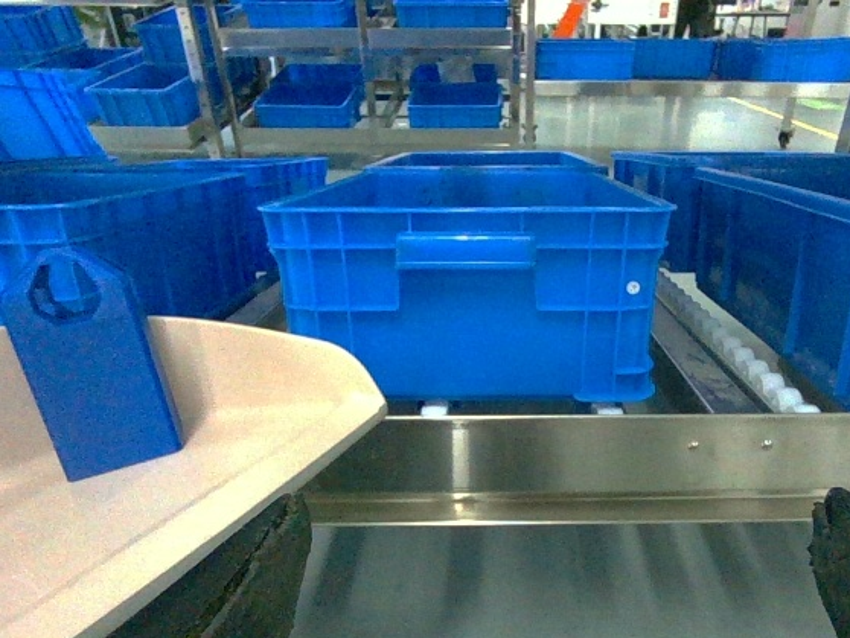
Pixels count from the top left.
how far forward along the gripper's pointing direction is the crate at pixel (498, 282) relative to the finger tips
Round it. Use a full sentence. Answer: Depth-wise, along the approach, the crate at pixel (498, 282) lies in front of the fingers by 36 centimeters.
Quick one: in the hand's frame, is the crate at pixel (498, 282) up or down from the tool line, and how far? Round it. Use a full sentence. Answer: The gripper's vertical error to the crate at pixel (498, 282), expressed in its own frame, is 10 centimeters down.
